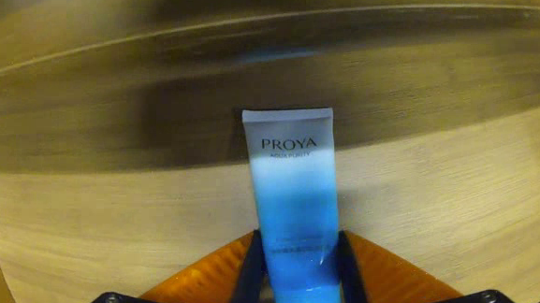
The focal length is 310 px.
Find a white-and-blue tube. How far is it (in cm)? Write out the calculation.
Pixel: (293, 200)
Endpoints: (258, 219), (338, 215)
Size in the image = √((338 − 258)² + (219 − 215)²) = 80 px
Real size ≈ 3.7 cm
Depth = focal length × real size / size in the image = 310 × 3.7 / 80 = 14.3 cm
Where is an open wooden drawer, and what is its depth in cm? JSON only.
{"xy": [470, 200], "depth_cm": 15.0}
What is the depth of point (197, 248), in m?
0.14
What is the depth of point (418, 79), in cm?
17.3
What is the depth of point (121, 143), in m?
0.16
